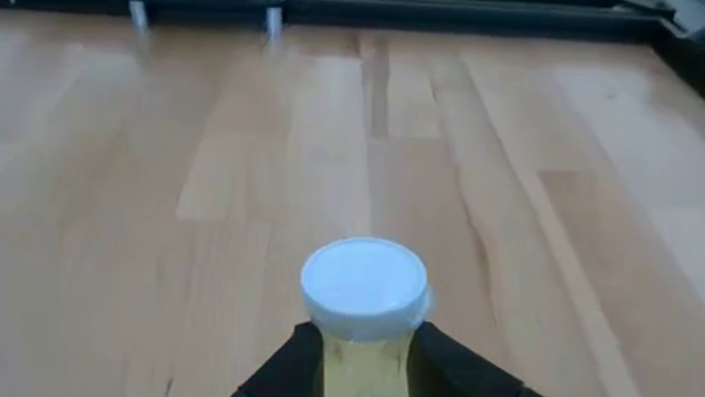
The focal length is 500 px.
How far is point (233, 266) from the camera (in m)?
0.218
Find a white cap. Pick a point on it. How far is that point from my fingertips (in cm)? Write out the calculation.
Where the fingertips would meet: at (374, 344), depth ≈ 10.9 cm
White cap: at (364, 283), depth ≈ 10.6 cm
Ahead = object depth - fingertip depth = 10.6 - 10.9 = -0.3 cm
Right of the fingertips ≈ -0.2 cm
Down from the fingertips ≈ -1.3 cm
Total distance = sqrt(ahead^2 + right^2 + down^2) = sqrt((-0.3)^2 + (-0.2)^2 + (-1.3)^2) = 1.3 cm
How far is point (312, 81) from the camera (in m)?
0.345
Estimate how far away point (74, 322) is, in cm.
19.3
